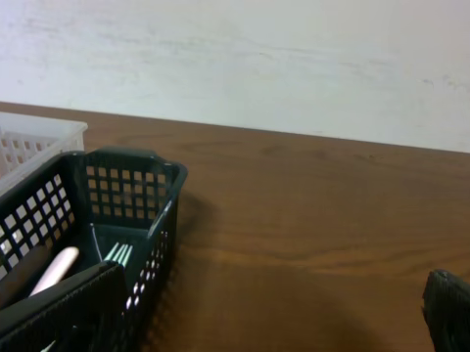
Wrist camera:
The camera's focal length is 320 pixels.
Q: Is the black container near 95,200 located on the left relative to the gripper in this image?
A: yes
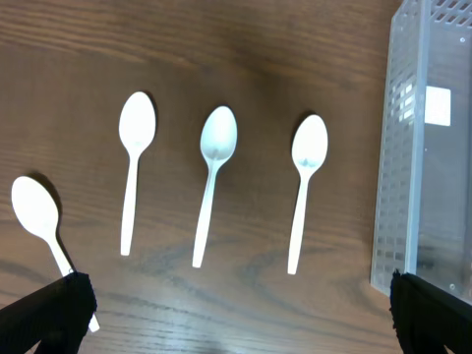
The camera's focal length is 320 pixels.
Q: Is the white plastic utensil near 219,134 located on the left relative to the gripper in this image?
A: yes
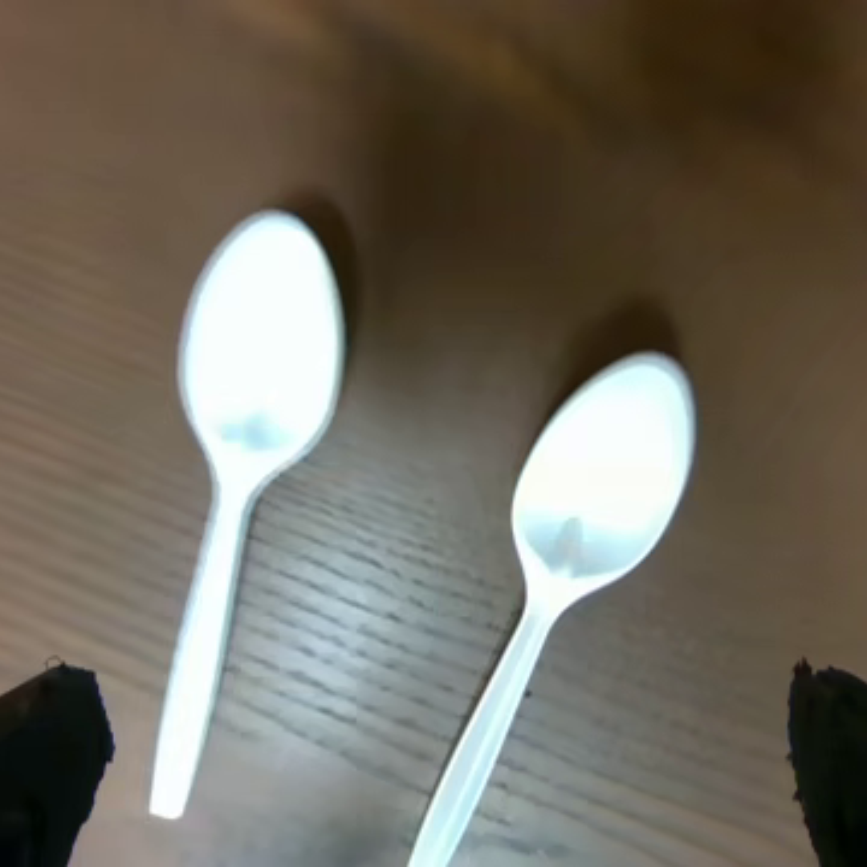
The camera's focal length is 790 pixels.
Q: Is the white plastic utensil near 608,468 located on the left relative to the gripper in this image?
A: no
